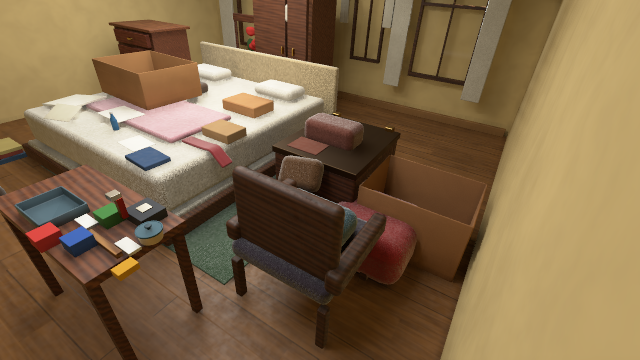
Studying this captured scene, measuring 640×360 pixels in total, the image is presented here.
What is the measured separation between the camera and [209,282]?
7.476 feet

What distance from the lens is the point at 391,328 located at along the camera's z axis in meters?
2.041

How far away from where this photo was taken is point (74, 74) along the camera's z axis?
4886 mm

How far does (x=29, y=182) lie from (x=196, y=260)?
2.254 m

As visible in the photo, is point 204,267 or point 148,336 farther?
point 204,267

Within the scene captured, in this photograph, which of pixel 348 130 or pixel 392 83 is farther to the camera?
pixel 392 83

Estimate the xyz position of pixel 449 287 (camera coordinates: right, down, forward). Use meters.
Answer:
(0.965, 0.801, 2.338)

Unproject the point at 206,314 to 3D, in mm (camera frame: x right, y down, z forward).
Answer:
(-747, 885, 2065)

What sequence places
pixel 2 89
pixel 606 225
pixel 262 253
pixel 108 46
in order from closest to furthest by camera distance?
1. pixel 606 225
2. pixel 262 253
3. pixel 2 89
4. pixel 108 46

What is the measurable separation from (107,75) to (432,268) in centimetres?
386.9

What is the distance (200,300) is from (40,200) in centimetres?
106.0

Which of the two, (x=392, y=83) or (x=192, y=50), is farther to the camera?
(x=192, y=50)

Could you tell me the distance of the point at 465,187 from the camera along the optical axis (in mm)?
2647

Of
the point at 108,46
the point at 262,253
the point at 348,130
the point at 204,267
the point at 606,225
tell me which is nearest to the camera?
the point at 606,225

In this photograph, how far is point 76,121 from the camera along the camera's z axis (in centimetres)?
313.4

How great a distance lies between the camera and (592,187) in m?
0.480

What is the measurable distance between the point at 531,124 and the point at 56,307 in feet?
10.356

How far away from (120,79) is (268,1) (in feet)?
7.158

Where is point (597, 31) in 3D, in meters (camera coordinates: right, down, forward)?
(0.796, -0.426, 0.899)

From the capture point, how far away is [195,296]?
199.4 centimetres

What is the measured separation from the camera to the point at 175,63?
382.4 cm

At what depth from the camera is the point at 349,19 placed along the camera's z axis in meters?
5.242

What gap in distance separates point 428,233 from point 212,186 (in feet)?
6.226
